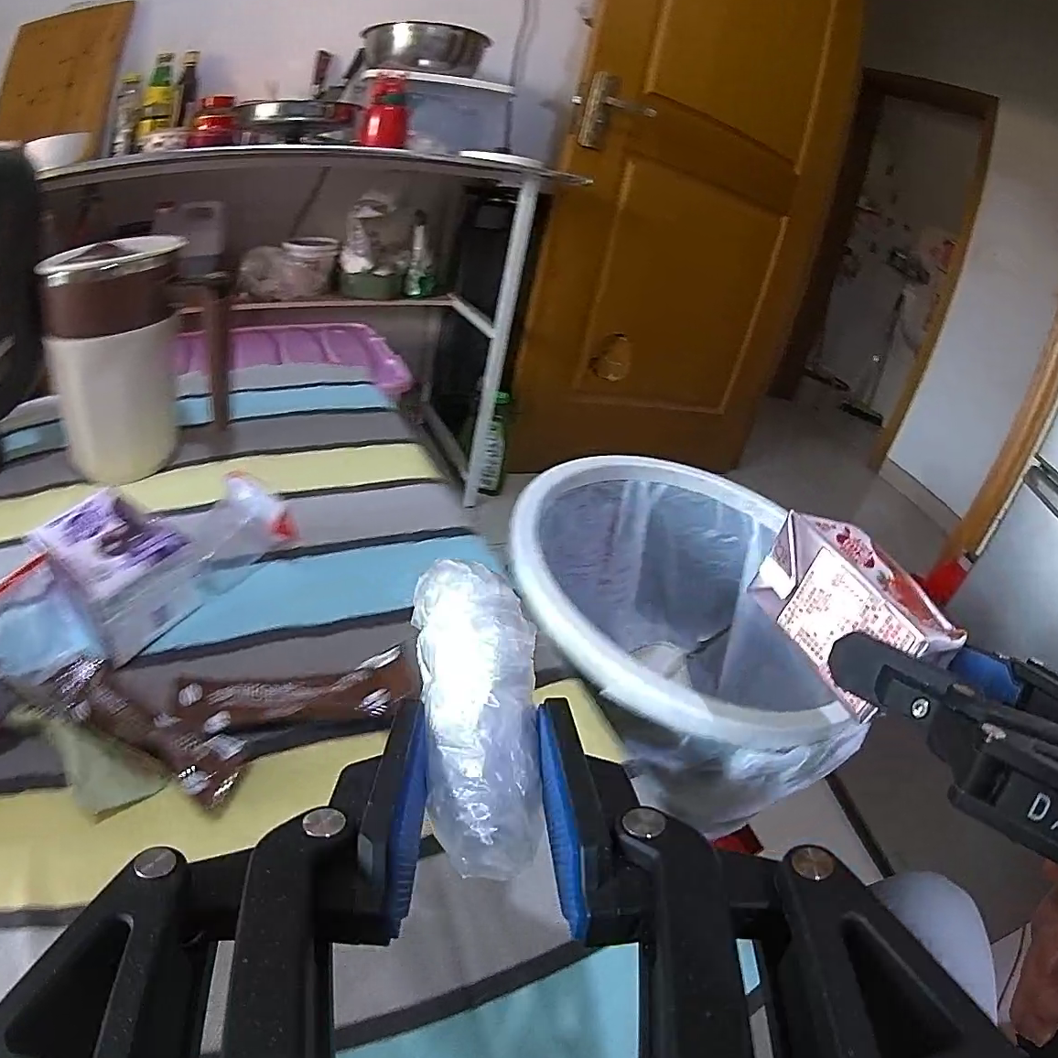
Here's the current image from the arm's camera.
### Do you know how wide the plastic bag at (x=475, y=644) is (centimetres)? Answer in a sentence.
To fit around the plastic bag at (x=475, y=644), the fingers should spread 2.2 cm.

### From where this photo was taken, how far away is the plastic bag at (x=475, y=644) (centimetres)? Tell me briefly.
The depth at the plastic bag at (x=475, y=644) is 12.0 cm.

